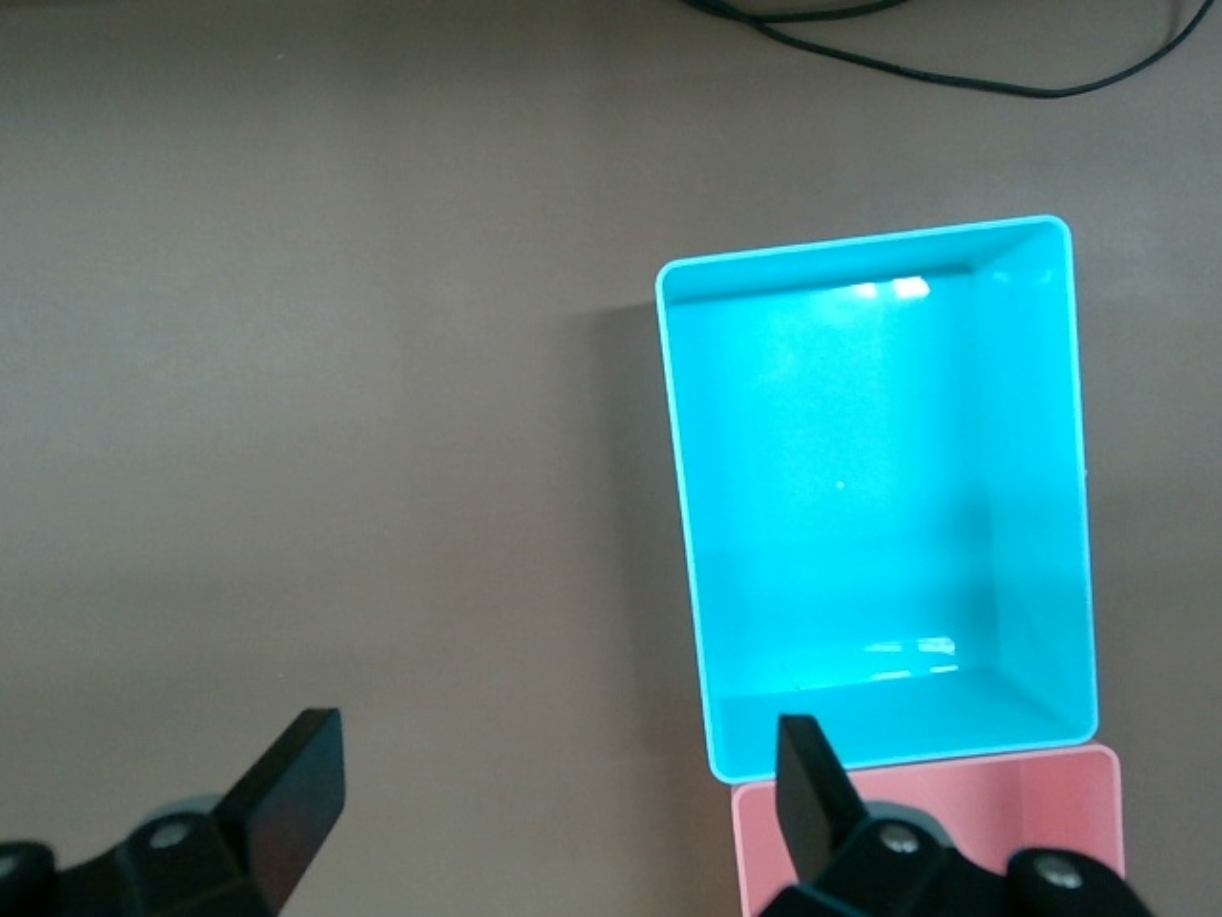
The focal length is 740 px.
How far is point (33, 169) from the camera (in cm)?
52.3
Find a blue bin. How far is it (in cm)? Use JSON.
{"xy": [875, 405], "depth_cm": 52.5}
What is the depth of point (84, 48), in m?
0.515
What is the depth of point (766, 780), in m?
0.415
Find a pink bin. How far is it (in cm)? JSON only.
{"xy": [999, 803], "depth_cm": 55.1}
